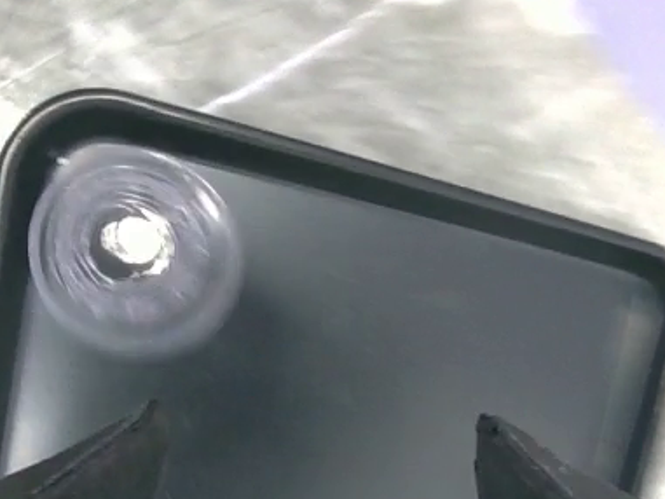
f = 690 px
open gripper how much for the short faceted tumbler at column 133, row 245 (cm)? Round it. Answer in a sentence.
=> The real width of the short faceted tumbler at column 133, row 245 is roughly 9 cm.
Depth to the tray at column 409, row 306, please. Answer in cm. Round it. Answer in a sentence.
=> The tray at column 409, row 306 appears at a camera distance of 33 cm.
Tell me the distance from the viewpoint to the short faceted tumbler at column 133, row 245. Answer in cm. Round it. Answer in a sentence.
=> Relative to the camera, the short faceted tumbler at column 133, row 245 sits at a depth of 28 cm.
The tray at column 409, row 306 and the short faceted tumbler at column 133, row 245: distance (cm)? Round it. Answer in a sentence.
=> Measured point to point, the tray at column 409, row 306 and the short faceted tumbler at column 133, row 245 are 13 cm apart.
